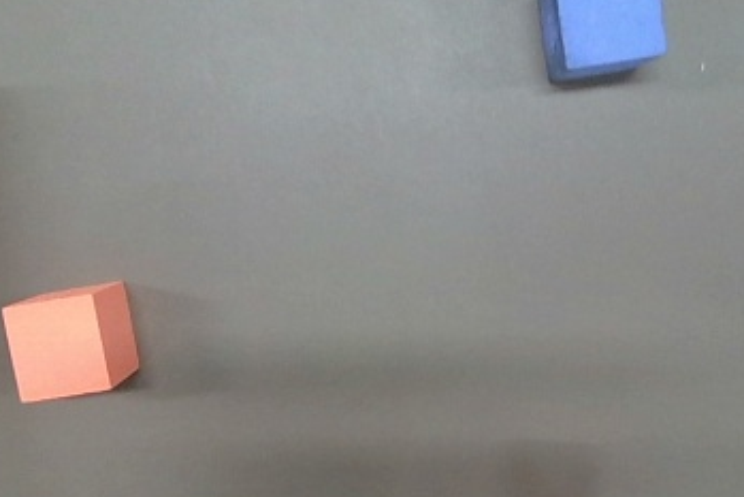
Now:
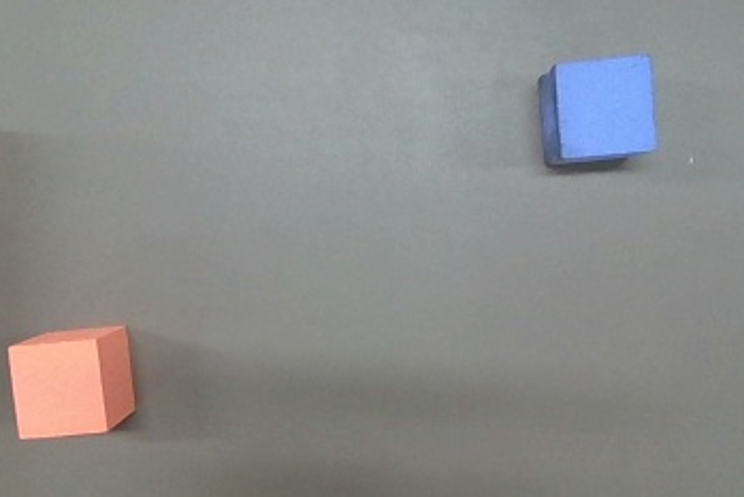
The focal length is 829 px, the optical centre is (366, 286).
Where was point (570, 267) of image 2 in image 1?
[581, 188]
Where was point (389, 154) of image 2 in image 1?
[383, 82]
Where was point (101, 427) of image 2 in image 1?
[104, 386]
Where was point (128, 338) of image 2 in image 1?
[126, 292]
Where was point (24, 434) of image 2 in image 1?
[26, 397]
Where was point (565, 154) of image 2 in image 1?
[570, 65]
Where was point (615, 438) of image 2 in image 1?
[638, 364]
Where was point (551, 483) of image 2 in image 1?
[574, 415]
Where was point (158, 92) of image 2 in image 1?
[138, 33]
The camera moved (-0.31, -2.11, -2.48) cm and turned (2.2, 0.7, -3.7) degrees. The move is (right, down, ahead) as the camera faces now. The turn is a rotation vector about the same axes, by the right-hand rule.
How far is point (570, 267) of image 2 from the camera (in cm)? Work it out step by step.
Same point in image 1: (581, 188)
Lens distortion: small
With the camera's turn undone = (581, 188) rotated by (-2.2, -0.7, 3.7) degrees = (574, 234)
Parallax in y = 234 - 267 = -33 px
Pixels from centre = 234 - 286 = -52 px
Depth = (focal length * move down - pixels from centre * move ahead) / parallax = (829 * (-2.11) - (-52) * (-2.48)) / (-33) = (-1749.19 - 128.96) / (-33) = -1878.15 / (-33) = 56.9 cm
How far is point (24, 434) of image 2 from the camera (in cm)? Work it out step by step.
Same point in image 1: (26, 397)
Lens distortion: small
With the camera's turn undone = (26, 397) rotated by (-2.2, -0.7, 3.7) degrees = (5, 407)
Parallax in y = 407 - 434 = -27 px
Pixels from centre = 407 - 286 = 121 px
Depth = (focal length * move down - pixels from centre * move ahead) / parallax = (829 * (-2.11) - 121 * (-2.48)) / (-27) = (-1749.19 - (-300.08)) / (-27) = -1449.11 / (-27) = 53.7 cm
